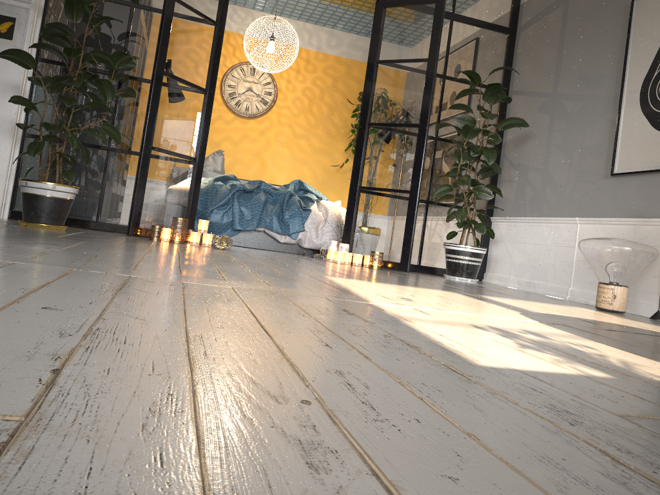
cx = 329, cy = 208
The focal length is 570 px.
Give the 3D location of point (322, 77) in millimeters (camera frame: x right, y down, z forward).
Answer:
(-99, -1758, 7623)

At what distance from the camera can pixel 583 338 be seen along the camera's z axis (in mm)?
1838

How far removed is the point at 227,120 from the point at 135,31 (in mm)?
2832

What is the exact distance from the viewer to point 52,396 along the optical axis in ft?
1.96

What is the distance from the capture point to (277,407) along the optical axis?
0.67 meters

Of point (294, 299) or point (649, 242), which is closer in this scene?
point (294, 299)

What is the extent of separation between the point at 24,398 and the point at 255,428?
236 mm

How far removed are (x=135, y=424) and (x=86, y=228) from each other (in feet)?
13.6

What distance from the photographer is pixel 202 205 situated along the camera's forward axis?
16.3 feet

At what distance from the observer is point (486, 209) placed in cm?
527

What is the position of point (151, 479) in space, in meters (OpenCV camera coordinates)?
(-0.14, 0.21, 0.45)

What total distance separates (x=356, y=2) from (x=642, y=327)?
520cm

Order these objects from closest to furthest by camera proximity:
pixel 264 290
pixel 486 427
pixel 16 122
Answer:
pixel 486 427 < pixel 264 290 < pixel 16 122

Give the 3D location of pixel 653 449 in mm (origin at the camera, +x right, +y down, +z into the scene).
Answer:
(405, 301, 713)

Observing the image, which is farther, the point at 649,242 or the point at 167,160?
the point at 167,160

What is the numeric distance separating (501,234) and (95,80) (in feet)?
11.6

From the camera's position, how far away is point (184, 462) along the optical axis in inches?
19.1

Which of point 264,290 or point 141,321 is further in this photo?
point 264,290

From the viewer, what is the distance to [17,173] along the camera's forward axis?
424 centimetres

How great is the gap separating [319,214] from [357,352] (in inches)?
168

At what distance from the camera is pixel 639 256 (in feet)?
10.5

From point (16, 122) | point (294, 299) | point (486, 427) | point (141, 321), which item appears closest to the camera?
point (486, 427)

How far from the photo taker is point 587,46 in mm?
4354
